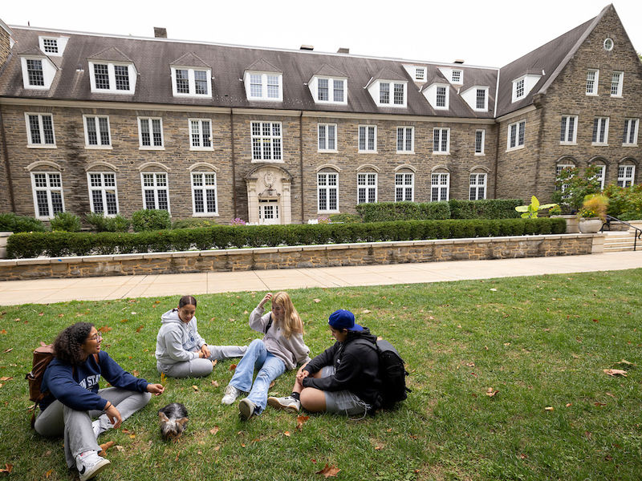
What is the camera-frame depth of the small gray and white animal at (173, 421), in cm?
286.9
